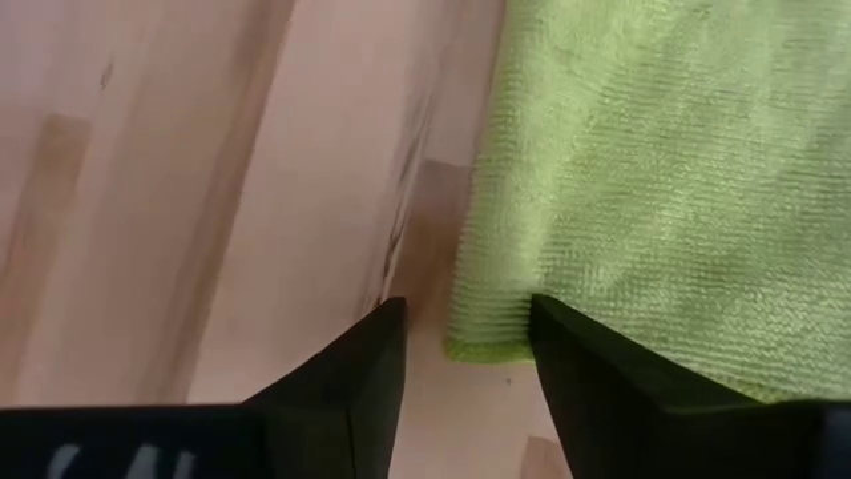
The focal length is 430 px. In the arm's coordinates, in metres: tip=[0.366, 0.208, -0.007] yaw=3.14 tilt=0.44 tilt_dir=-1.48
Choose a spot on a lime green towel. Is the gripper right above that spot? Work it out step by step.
Lime green towel: pixel (660, 210)
Where the gripper would land: (473, 314)
Offset right in the image: about 0.045 m
Offset up in the image: about 0.025 m
Image right, in the arm's axes = (cos(yaw), sin(yaw)) = (cos(3.14), sin(3.14)) = (-1.000, 0.002)
Image up, in the arm's axes = (-sin(yaw), cos(yaw)) = (-0.002, -1.000)
Move = offset right * image right + offset up * image up = 0.045 * (-1.000, 0.002) + 0.025 * (-0.002, -1.000) = (-0.045, -0.025) m
Goal = tip + move = (0.366, 0.208) + (-0.045, -0.025) = (0.321, 0.183) m
Length of the move = sqrt((-0.045)^2 + (-0.025)^2) = 0.051 m
Lined up (within 0.02 m)? 0.051 >= 0.02, so no
